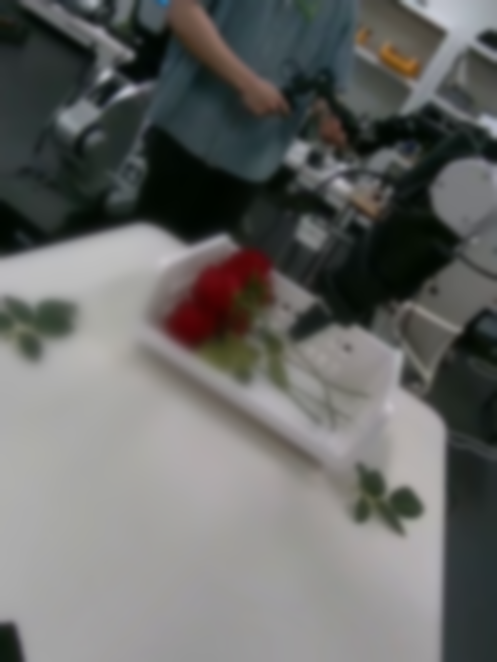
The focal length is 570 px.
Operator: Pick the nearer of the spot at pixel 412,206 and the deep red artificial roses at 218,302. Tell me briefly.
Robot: The spot at pixel 412,206.
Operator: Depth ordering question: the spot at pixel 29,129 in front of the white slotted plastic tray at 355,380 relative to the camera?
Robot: no
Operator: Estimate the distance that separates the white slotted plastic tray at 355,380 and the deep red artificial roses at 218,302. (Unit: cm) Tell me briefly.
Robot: Around 28.9 centimeters.
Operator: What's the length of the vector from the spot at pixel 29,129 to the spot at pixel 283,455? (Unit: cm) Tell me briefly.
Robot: 341.0 centimeters or so.
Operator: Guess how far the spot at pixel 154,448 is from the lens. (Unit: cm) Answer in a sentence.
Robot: Its depth is about 64.0 centimeters.
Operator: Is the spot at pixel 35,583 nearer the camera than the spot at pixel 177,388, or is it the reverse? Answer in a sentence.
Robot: The spot at pixel 35,583 sits closer.
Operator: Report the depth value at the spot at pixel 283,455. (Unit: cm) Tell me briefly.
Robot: Around 74.3 centimeters.
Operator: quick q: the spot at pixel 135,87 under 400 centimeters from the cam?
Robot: yes
